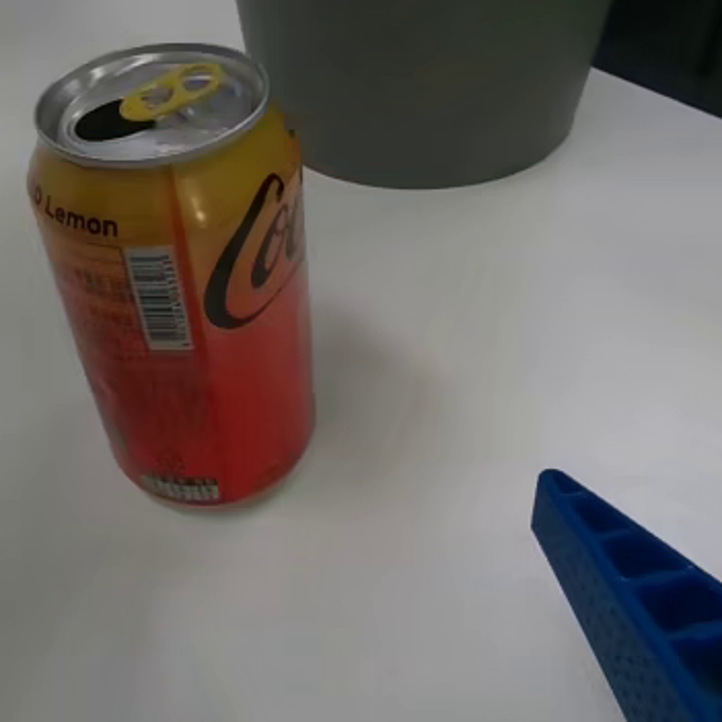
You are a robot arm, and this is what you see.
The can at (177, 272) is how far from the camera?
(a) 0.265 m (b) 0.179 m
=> b
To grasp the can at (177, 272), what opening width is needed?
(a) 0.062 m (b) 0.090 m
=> a
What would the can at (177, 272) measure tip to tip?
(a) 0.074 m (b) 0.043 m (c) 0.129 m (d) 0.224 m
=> c
